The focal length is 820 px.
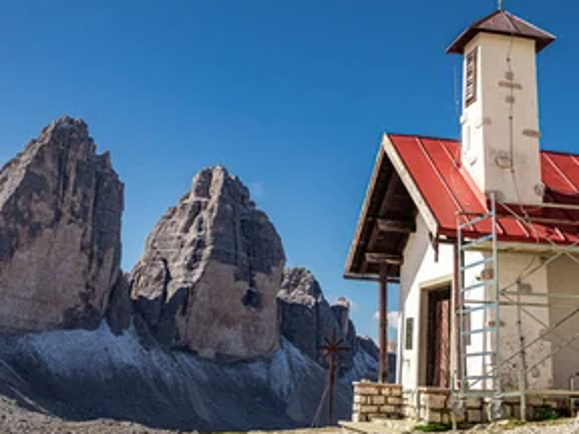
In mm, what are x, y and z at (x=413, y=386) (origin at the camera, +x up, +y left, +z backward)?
(-4220, -3082, -20104)

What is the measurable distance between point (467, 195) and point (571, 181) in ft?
12.7

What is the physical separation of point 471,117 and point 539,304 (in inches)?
207

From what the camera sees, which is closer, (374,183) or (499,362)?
(499,362)

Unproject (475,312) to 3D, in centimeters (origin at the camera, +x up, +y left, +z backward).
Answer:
(-208, -405, -1758)

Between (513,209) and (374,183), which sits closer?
(513,209)

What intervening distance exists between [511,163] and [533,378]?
5152mm

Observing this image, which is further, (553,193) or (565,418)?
(553,193)

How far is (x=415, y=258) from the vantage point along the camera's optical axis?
21541 mm

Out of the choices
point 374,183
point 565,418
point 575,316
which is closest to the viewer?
point 565,418

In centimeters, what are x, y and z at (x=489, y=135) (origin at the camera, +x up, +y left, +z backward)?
(193, -474, -1921)

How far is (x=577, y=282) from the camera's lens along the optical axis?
713 inches

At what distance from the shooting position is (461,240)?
17176mm

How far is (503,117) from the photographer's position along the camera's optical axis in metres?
19.4

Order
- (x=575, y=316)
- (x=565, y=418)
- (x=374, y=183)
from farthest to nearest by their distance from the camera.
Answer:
(x=374, y=183) > (x=575, y=316) > (x=565, y=418)

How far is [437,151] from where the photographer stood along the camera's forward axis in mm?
20970

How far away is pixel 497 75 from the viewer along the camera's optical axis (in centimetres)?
1964

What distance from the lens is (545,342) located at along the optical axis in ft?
56.5

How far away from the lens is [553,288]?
58.7ft

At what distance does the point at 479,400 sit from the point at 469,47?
890cm

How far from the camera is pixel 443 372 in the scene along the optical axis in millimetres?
19799

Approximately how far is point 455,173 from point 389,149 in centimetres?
181

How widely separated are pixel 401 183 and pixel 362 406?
5.99m
